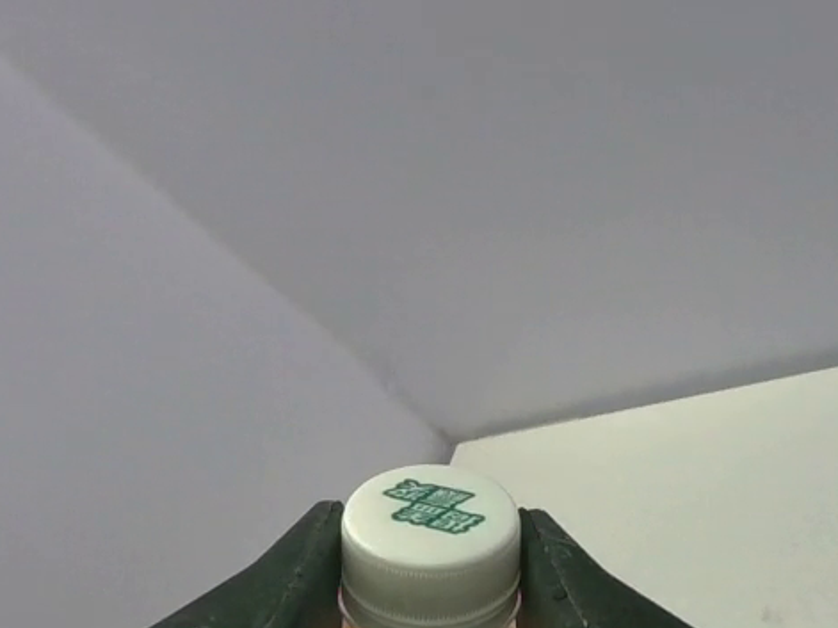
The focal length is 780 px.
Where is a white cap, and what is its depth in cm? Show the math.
Location: (431, 516)
Edges: (344, 557), (518, 557)
Apparent span = 518 - 344 = 174 px
Physical span ≈ 2.7 cm
Distance = focal length × physical span / apparent span = 780 × 2.7 / 174 = 12.1 cm
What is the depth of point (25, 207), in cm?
74.9
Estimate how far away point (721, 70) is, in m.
0.546
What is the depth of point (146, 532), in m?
0.779
